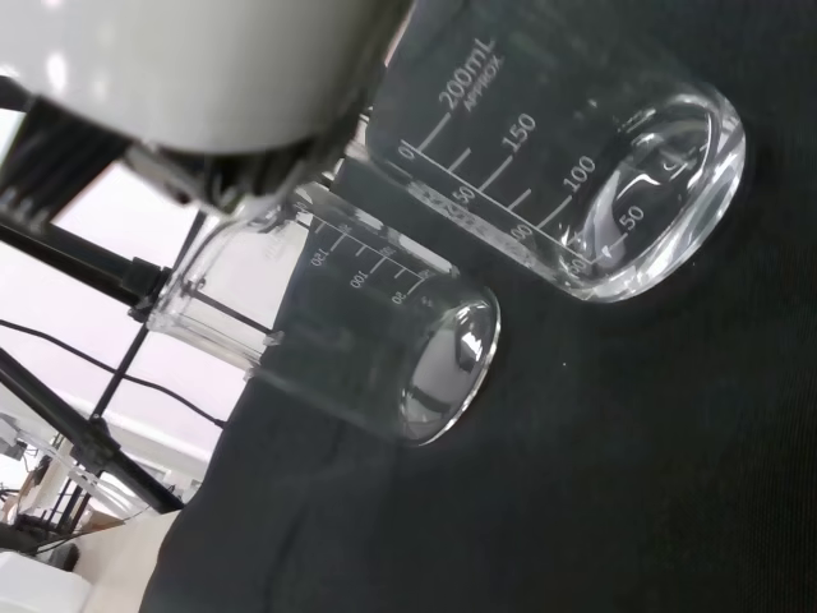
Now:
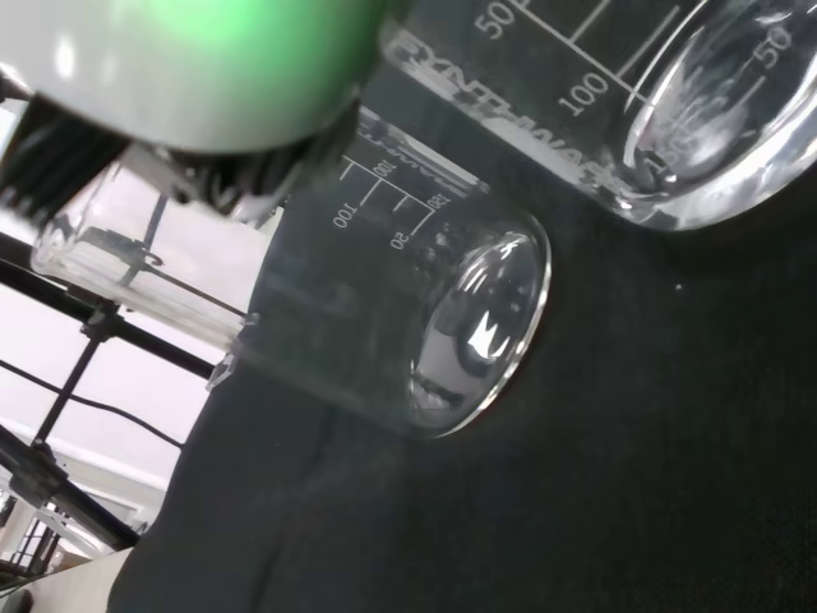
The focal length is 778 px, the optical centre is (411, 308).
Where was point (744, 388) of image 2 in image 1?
[584, 437]
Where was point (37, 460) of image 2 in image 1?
[95, 433]
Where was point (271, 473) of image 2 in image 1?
[297, 459]
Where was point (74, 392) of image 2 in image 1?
[127, 372]
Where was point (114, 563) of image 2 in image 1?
[162, 524]
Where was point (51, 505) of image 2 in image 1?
[104, 472]
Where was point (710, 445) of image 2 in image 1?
[563, 470]
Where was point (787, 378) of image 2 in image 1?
[604, 434]
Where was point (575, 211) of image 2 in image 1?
[518, 290]
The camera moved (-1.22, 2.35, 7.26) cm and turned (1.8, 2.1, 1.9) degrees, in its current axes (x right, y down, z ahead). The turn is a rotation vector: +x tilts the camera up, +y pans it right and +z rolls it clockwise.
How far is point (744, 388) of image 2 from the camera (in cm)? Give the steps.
Match in image 1: (584, 437)
Lens distortion: small
Without the rotation = (584, 437) rotated by (-1.8, -2.1, -1.9) degrees = (560, 456)
Shift in x = 560 - 744 = -184 px
Pixels from centre = 560 - 411 = 149 px
Depth = (focal length * move right - pixels from centre * move ahead) / shift = (778 * (-1.22) - 149 * 7.26) / (-184) = (-949.16 - 1081.74) / (-184) = -2030.9 / (-184) = 11.0 cm
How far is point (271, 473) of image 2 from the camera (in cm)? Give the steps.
Match in image 1: (297, 459)
Lens distortion: small
Without the rotation = (297, 459) rotated by (-1.8, -2.1, -1.9) degrees = (272, 490)
Shift in y = 490 - 473 = 17 px
Pixels from centre = 490 - 308 = 182 px
Depth = (focal length * move down - pixels from centre * move ahead) / shift = (778 * 2.35 - 182 * 7.26) / 17 = (1828.3 - 1321.32) / 17 = 506.98 / 17 = 29.8 cm
